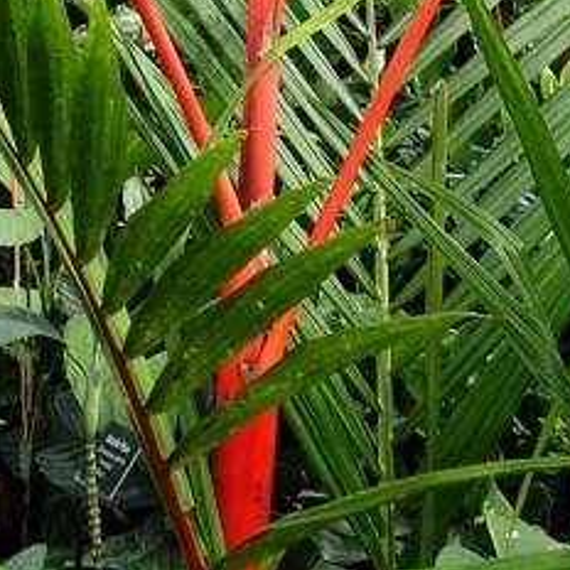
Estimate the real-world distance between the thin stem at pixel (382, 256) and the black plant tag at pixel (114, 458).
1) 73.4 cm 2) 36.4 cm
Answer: 2
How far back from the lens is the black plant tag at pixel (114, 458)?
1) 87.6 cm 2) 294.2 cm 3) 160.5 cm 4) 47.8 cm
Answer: 3
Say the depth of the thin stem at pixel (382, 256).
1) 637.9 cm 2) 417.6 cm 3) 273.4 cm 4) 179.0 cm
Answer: 4
